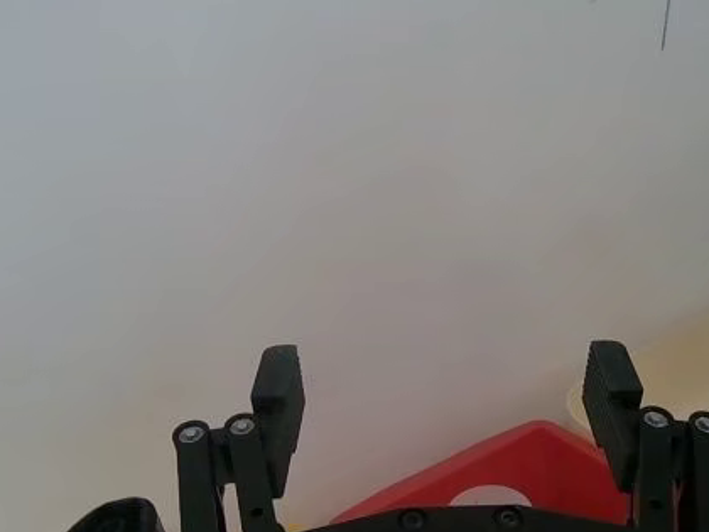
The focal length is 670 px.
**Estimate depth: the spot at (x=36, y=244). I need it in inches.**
About 13.9 in from the camera.

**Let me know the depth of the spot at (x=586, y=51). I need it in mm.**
Roughly 490 mm from the viewpoint.

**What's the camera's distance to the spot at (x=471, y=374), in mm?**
514 mm, roughly.

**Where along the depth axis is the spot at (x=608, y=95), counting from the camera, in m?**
0.511 m from the camera.

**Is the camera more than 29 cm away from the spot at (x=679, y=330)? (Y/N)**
Y.

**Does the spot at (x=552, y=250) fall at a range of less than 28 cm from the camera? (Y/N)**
N.

